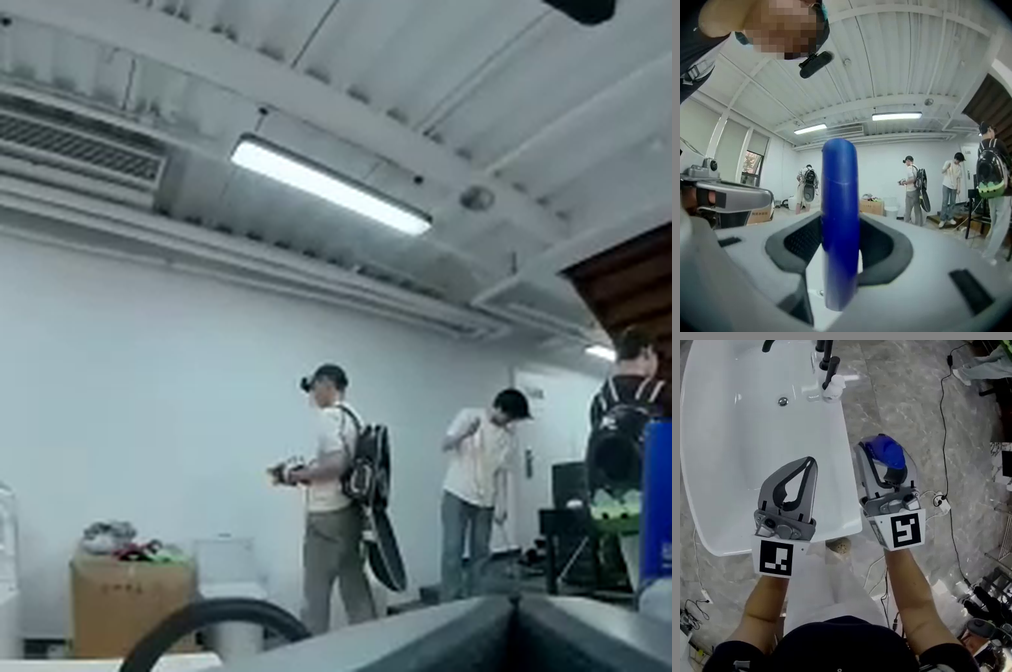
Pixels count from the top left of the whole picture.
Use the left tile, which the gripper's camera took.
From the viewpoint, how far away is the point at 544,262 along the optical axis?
295.0 centimetres

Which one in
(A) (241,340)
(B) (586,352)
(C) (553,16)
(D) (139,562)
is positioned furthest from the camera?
(B) (586,352)

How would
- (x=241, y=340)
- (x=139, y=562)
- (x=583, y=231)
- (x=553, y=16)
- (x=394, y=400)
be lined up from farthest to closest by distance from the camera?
(x=394, y=400), (x=241, y=340), (x=583, y=231), (x=139, y=562), (x=553, y=16)

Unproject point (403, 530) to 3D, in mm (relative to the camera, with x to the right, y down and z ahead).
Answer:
(462, 1519, 3363)

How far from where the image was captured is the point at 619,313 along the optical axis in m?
3.105

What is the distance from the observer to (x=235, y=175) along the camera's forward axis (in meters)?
2.861

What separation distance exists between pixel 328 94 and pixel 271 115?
14.67 inches

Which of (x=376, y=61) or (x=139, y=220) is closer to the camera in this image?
(x=376, y=61)

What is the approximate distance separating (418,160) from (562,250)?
1213mm

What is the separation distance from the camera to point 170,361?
3.009 m

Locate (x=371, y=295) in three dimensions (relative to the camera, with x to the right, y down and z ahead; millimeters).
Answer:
(244, -299, 3384)

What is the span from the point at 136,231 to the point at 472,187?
192.5cm

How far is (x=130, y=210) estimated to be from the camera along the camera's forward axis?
2687 mm

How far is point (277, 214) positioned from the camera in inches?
126.46

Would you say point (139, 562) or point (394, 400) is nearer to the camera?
point (139, 562)

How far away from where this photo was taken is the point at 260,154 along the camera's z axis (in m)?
2.156

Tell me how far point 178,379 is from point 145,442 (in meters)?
0.437

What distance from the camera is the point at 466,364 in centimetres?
410.4

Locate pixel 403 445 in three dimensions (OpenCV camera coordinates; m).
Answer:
(0.513, 0.881, 3.577)

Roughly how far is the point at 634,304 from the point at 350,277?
219.7 cm

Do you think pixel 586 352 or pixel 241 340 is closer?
pixel 241 340

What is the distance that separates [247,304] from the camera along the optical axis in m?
3.340

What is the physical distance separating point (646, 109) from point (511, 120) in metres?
0.717
